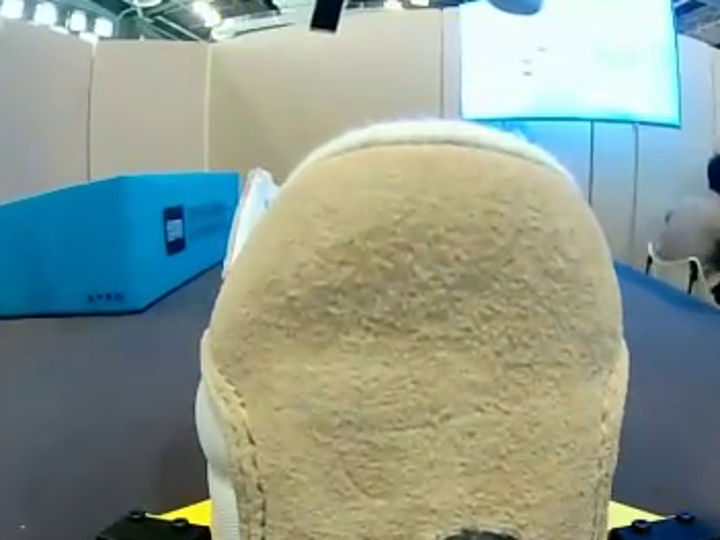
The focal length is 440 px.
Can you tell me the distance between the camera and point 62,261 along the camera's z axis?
39.9cm

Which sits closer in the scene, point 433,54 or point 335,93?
point 433,54

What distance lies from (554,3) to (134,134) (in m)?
2.392

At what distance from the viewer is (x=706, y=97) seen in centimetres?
172.0

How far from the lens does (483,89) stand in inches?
74.92

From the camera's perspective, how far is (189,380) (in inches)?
10.14

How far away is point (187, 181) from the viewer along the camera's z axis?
0.529 meters

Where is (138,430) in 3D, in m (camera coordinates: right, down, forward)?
(-0.121, 0.080, 0.199)

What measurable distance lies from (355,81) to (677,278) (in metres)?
1.974

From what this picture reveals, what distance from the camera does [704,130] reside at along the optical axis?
1.757 metres

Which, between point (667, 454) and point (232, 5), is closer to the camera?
point (667, 454)

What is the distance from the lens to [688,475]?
13.5 centimetres

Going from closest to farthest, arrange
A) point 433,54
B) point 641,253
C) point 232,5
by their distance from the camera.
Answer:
point 641,253, point 433,54, point 232,5

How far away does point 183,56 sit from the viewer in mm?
2432

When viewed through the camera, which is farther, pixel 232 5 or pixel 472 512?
pixel 232 5

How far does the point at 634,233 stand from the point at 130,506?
7.850 ft

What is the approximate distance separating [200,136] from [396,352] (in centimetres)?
297.7

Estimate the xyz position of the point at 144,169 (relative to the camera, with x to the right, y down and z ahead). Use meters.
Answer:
(-1.362, -0.663, 2.455)

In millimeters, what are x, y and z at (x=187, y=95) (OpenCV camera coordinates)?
(-1143, -1160, 2532)

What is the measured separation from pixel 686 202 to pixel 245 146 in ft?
8.207

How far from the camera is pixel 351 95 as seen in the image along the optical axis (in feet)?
7.688

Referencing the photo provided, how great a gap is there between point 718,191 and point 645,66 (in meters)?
0.741

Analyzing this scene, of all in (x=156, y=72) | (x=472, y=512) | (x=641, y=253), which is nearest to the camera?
(x=472, y=512)
